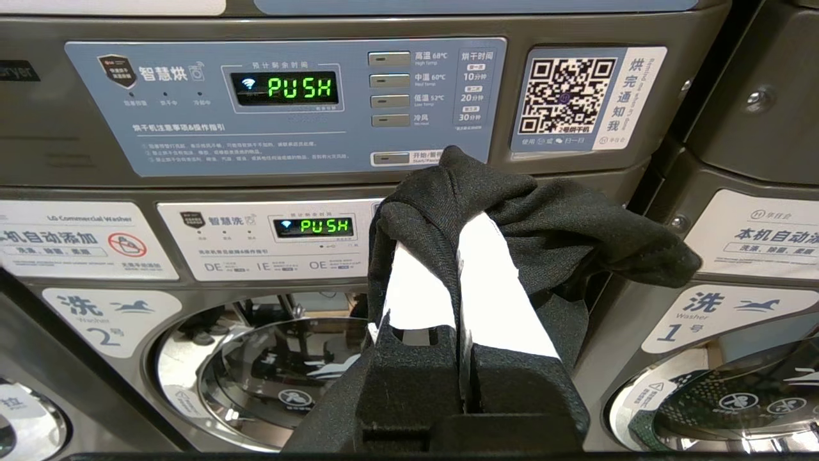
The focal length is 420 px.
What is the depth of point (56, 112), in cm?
28.4
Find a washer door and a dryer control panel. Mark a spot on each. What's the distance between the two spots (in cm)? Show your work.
Washer door: at (281, 371), depth ≈ 59.5 cm
Dryer control panel: at (281, 102), depth ≈ 28.7 cm
Difference in the image plane ≈ 30.5 cm
Depth difference = 59.5 - 28.7 = 30.8 cm
Total distance = √(difference in the image plane² + depth difference²) = √(30.5² + 30.8²) = 43.3 cm
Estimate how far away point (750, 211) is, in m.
0.376
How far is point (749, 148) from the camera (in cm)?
34.3
